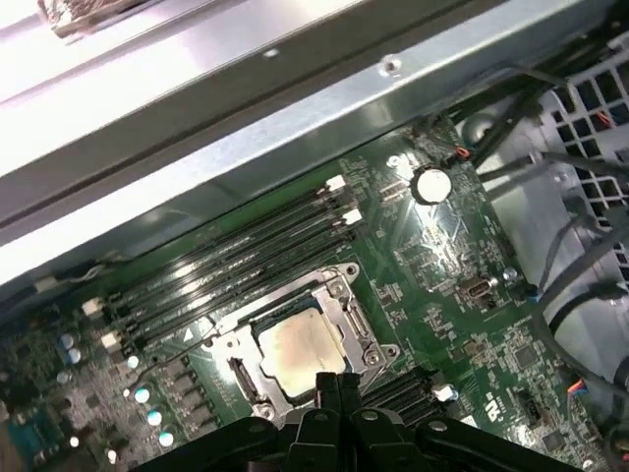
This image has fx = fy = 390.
From the camera, how far is the cpu at pixel (300, 353), in centimeters? A rough figure will do.
approximately 22 centimetres
From the camera, how far is the spot at pixel (200, 171), in centimeters? A rough figure will do.
approximately 8 centimetres
From the camera, how far is the board at pixel (442, 266), in centimeters? A rough figure will do.
approximately 24 centimetres
From the camera, how far is the spot at pixel (154, 185), in centimeters? A rough figure will do.
approximately 8 centimetres
From the camera, how far is the spot at pixel (213, 385), in centimeters? A rough figure will do.
approximately 23 centimetres
From the camera, how far is the spot at pixel (454, 129), in centimeters? A rough figure will do.
approximately 24 centimetres
How far from the camera would you say the spot at pixel (293, 360) is, in centimeters? A rough figure will do.
approximately 22 centimetres
